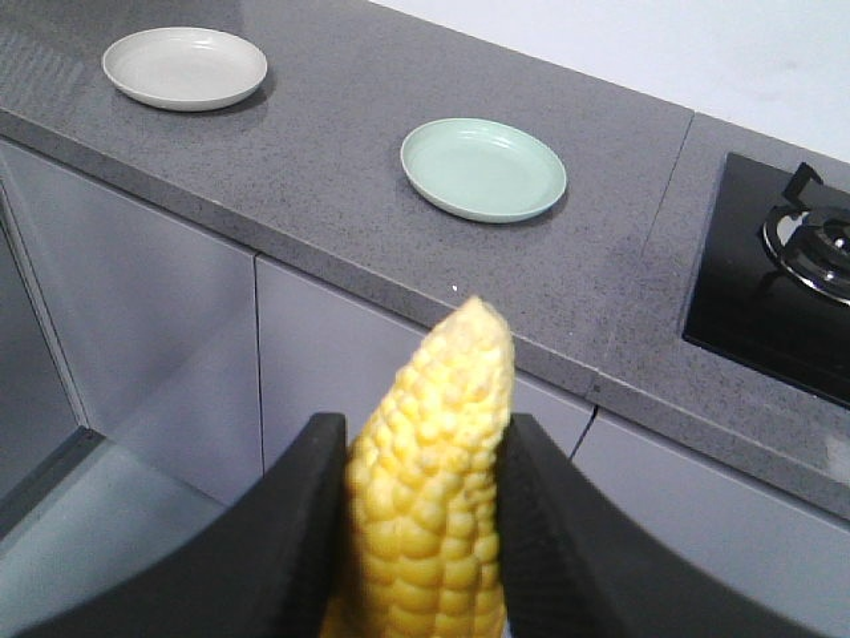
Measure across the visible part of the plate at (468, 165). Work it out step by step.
Actual span ≈ 19.6 cm
Endpoints: (403, 144), (561, 196)
Span in the image = √((561 - 403)² + (196 - 144)²) = 166 px
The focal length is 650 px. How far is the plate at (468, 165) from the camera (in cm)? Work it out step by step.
Distance from the camera = focal length · actual span / span in the image = 650 · 19.6 / 166 = 76.7 cm
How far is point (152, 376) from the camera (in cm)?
103.8
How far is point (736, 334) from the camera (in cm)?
66.1
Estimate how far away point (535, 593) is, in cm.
6.5
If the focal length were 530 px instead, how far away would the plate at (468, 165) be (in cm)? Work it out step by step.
Distance from the camera = focal length · actual span / span in the image = 530 · 19.6 / 166 = 62.6 cm
